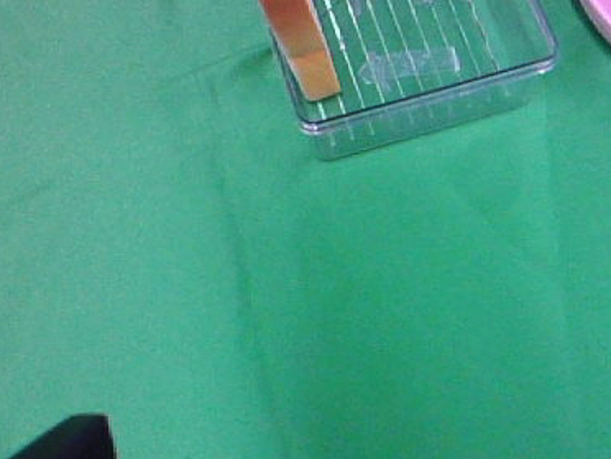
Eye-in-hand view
distance camera to the surface at (147,280) (m): 0.415
estimated depth of the surface at (148,219) (m): 0.427
depth at the surface at (380,346) (m): 0.392
the surface at (148,219) ↔ the surface at (470,30) distance (m): 0.203
the surface at (68,191) depth estimate (m): 0.437
the surface at (418,60)–the surface at (380,346) distance (m): 0.161
spatial distance the surface at (376,46) to the surface at (68,191) (m): 0.181
